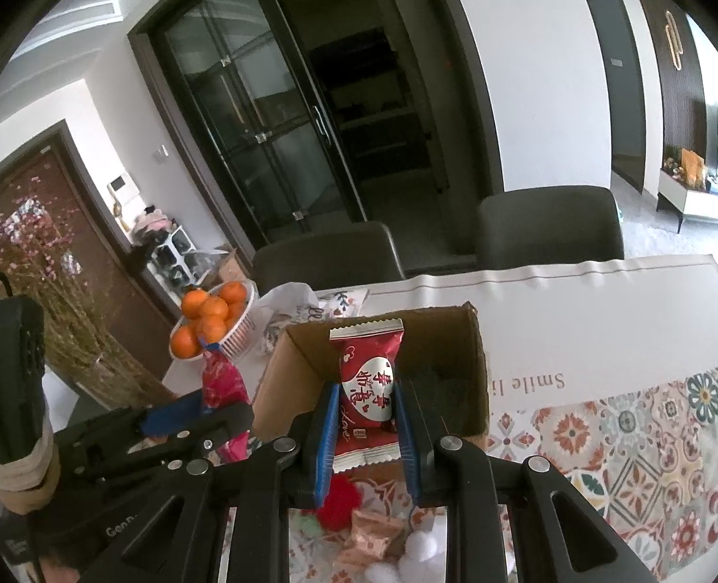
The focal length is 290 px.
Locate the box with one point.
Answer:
(461, 361)

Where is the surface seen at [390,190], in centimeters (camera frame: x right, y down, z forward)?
(29.9, -99.2, 274.6)

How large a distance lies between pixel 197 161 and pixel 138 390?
4.815ft

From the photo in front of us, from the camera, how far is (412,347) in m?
0.34

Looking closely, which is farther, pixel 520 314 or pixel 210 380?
pixel 520 314

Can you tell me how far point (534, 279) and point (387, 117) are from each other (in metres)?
2.76

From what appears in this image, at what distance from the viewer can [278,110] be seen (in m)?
1.23

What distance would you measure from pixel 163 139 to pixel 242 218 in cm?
74.7

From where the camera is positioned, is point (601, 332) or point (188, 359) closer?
point (601, 332)

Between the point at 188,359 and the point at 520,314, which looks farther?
the point at 188,359

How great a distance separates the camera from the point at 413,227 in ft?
6.85

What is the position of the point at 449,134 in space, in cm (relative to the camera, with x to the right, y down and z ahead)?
(44.3, -79.1, 126.4)

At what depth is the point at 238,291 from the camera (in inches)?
26.11

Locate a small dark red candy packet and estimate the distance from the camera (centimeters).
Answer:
(366, 384), 11.6 centimeters

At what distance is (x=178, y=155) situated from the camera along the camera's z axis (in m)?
1.33

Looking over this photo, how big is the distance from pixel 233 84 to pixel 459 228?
4.927ft

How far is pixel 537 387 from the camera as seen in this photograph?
13.11 inches

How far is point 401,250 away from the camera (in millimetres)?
1909

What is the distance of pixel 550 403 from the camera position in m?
0.31
